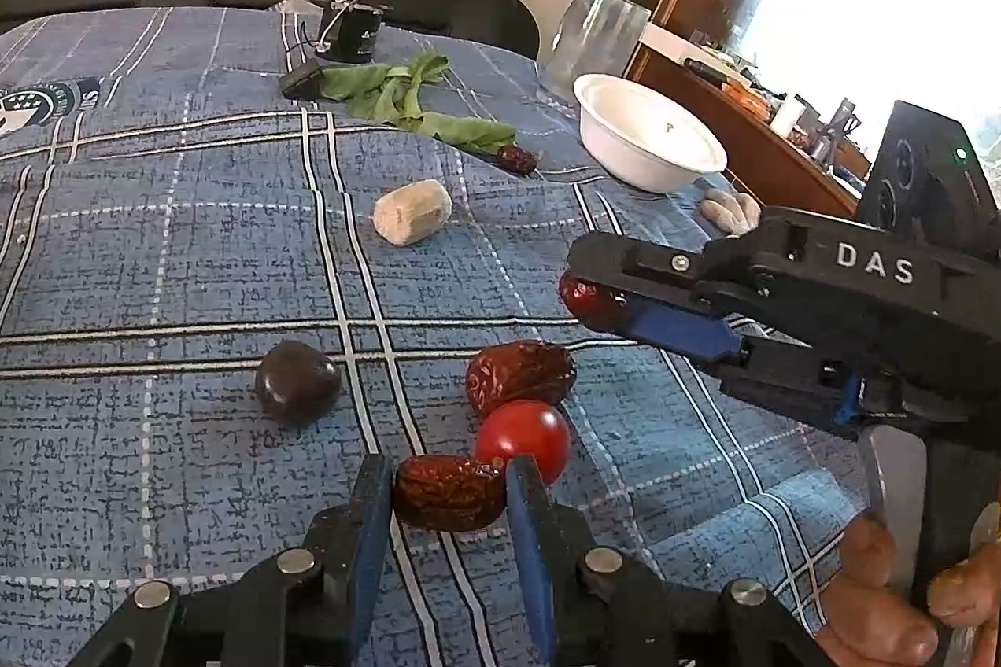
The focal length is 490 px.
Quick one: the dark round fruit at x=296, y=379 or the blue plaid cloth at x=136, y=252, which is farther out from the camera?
blue plaid cloth

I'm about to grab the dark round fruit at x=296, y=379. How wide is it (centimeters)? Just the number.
2.6

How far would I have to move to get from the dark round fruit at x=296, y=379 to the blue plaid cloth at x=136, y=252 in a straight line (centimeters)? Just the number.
10.1

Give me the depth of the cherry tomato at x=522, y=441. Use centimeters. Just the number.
13.6

